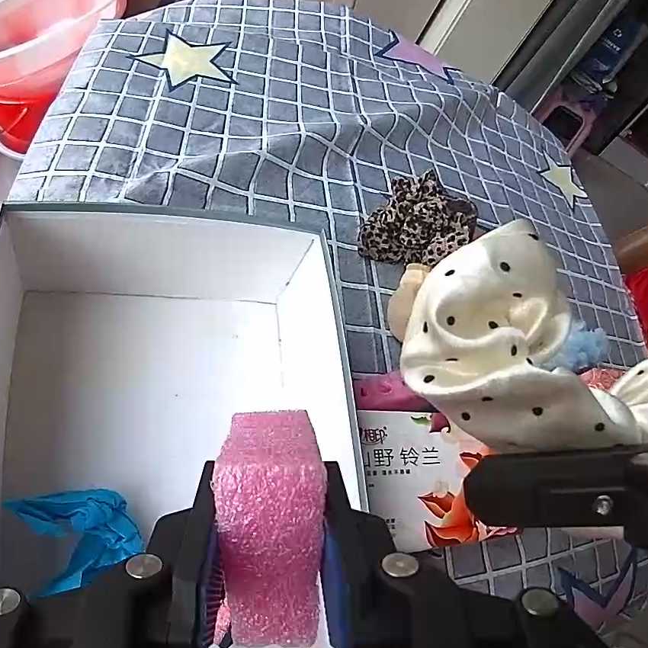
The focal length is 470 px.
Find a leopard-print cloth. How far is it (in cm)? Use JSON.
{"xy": [422, 222], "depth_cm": 38.6}
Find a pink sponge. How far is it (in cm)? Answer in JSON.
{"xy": [270, 477], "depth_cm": 9.0}
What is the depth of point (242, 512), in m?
0.090
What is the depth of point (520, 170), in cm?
59.4
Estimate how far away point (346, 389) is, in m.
0.252
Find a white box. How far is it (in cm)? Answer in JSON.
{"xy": [121, 329], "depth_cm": 32.9}
